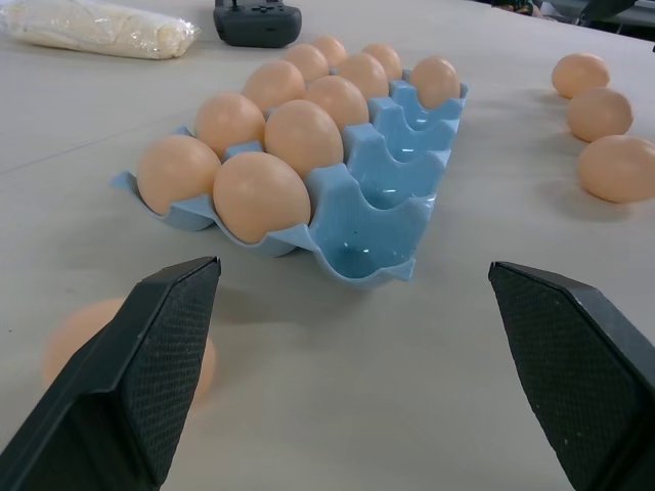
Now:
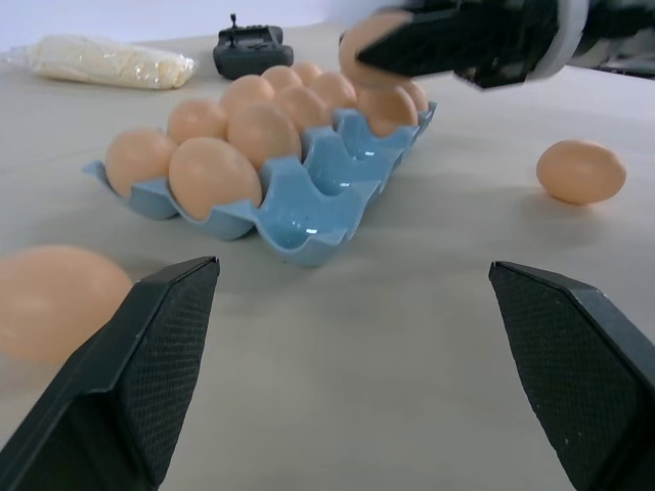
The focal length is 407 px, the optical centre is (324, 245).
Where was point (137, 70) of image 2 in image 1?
[134, 37]
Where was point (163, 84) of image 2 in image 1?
[163, 53]
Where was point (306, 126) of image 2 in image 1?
[346, 124]
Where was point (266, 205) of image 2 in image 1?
[316, 222]
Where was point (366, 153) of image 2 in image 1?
[405, 151]
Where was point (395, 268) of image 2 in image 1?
[451, 286]
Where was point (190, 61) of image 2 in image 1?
[191, 26]
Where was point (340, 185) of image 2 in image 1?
[383, 192]
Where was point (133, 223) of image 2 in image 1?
[165, 234]
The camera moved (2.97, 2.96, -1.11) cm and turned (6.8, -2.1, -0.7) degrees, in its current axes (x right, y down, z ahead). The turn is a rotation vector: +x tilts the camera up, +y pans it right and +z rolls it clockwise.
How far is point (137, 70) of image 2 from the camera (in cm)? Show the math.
Same point in image 1: (134, 37)
Lens distortion: small
Without the rotation = (134, 37) rotated by (-6.8, 2.1, 0.7) degrees = (163, 95)
Disparity in x = 163 - 137 = 26 px
Pixels from centre = 163 - 324 = -161 px
Depth = (focal length × move right - pixels from centre × move ahead) / disparity = (407 × 2.97 - (-161) × (-1.11)) / 26 = (1208.79 - 178.71) / 26 = 1030.08 / 26 = 39.6 cm
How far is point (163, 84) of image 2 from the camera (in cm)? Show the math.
Same point in image 1: (163, 53)
Lens distortion: small
Without the rotation = (163, 53) rotated by (-6.8, 2.1, 0.7) degrees = (189, 110)
Disparity in x = 189 - 163 = 26 px
Pixels from centre = 189 - 324 = -135 px
Depth = (focal length × move right - pixels from centre × move ahead) / disparity = (407 × 2.97 - (-135) × (-1.11)) / 26 = (1208.79 - 149.85) / 26 = 1058.94 / 26 = 40.7 cm
